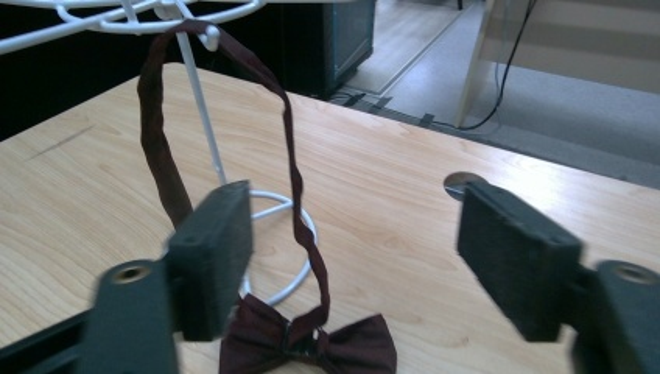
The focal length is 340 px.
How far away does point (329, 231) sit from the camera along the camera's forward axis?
0.317 metres

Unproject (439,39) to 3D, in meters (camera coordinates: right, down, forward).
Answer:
(0.790, -1.050, 2.411)

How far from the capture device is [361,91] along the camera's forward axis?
6.266 ft

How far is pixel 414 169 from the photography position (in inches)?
14.79

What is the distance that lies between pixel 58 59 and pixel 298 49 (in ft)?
3.444

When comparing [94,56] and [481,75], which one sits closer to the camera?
[94,56]

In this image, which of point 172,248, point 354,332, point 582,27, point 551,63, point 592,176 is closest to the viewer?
point 172,248

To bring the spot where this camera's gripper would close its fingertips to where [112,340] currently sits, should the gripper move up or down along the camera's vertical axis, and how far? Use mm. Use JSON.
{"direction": "down", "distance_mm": 16}

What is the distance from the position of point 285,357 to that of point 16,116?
3.068ft

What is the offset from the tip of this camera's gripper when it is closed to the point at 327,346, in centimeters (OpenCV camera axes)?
(-1.0, 10.3, 11.8)

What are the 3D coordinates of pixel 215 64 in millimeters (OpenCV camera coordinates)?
(-495, -530, 1468)

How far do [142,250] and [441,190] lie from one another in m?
0.294

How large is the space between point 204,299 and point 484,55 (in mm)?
1523

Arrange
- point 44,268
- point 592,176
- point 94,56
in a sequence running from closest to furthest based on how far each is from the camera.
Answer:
point 44,268, point 592,176, point 94,56

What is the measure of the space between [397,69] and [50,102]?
1.764m

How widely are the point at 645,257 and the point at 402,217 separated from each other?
8.11 inches

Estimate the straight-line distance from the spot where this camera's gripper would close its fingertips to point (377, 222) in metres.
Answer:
0.216

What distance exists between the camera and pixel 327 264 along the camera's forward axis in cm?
29.1

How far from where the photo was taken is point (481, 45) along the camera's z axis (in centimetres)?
131.5

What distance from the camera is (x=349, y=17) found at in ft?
5.922

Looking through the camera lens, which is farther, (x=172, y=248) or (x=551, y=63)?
(x=551, y=63)

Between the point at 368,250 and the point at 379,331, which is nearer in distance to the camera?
the point at 379,331

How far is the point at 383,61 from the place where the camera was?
218.0 cm

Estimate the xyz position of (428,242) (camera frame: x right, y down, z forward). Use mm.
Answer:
(89, 50, 304)

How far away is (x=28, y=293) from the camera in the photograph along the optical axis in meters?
0.276

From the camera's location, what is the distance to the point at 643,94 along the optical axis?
1771 millimetres

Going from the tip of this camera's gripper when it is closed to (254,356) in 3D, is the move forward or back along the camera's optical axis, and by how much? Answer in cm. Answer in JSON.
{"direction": "forward", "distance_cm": 11.5}
